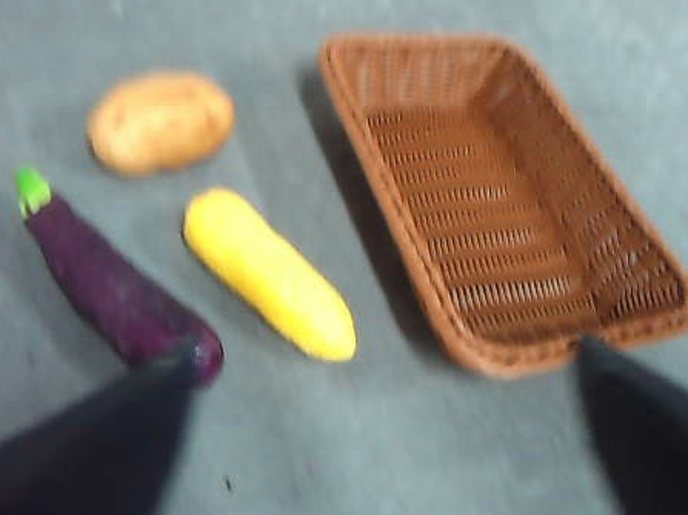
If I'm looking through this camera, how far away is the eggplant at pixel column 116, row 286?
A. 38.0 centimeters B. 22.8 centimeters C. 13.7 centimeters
A. 38.0 centimeters
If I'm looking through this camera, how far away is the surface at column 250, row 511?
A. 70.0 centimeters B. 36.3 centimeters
B. 36.3 centimeters
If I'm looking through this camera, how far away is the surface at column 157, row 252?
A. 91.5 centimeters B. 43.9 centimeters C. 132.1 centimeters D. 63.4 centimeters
B. 43.9 centimeters
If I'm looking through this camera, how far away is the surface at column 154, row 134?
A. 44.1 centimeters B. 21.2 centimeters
A. 44.1 centimeters
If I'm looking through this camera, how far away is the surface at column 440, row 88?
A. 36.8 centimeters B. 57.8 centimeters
B. 57.8 centimeters
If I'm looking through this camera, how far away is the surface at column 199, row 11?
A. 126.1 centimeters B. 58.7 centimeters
B. 58.7 centimeters
